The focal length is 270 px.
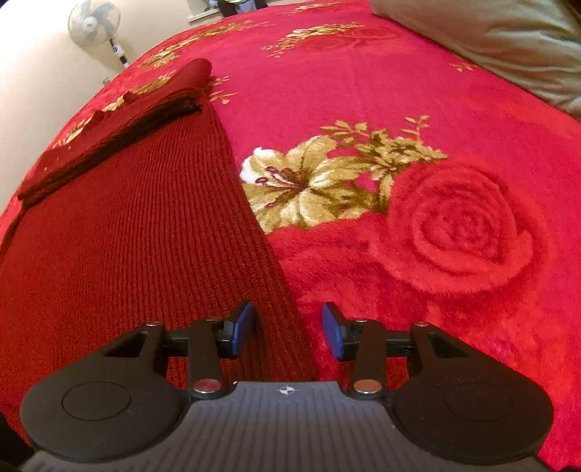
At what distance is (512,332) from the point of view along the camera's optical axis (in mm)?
125

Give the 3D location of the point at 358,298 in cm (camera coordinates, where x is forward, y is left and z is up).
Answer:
(16.6, -4.5, -3.5)

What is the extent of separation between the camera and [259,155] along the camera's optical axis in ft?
0.86

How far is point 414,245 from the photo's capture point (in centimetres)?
17.7

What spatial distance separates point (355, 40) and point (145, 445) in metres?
0.68

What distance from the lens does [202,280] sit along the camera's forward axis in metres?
0.18

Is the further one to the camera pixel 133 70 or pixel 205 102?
pixel 133 70

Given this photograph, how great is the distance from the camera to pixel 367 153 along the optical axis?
238mm

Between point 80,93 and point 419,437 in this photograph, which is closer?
point 419,437

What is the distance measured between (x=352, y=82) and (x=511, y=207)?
0.28m

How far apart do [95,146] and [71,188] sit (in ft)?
0.25

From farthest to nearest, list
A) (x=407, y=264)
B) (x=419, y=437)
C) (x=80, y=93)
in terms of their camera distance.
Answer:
1. (x=80, y=93)
2. (x=407, y=264)
3. (x=419, y=437)

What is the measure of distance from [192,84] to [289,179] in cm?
24.7

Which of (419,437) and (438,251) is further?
(438,251)

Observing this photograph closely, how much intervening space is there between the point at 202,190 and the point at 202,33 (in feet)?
3.77

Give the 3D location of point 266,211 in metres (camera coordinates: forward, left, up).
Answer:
(0.220, 0.017, 0.026)

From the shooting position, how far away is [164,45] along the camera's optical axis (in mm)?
997

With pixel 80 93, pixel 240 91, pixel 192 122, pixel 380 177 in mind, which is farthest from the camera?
pixel 80 93

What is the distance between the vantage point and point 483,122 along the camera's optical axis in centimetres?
24.9

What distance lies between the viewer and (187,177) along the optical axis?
25.4cm

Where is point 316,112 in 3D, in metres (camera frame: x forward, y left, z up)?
(0.295, -0.034, 0.154)

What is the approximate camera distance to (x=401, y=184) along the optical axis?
0.21 metres

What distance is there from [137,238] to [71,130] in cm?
73.4
